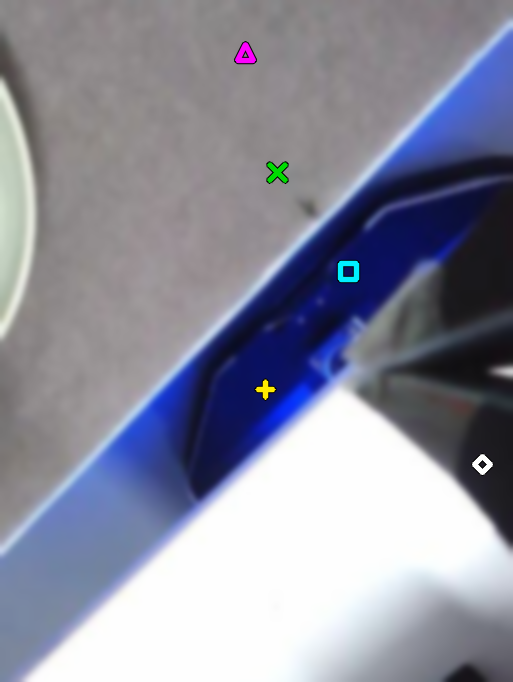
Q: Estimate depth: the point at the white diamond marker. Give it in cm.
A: 9.2
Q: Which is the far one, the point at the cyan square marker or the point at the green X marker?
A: point at the cyan square marker
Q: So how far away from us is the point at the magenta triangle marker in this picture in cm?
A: 34.8
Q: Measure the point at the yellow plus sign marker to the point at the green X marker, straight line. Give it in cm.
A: 69.1
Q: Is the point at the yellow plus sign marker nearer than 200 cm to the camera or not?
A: yep
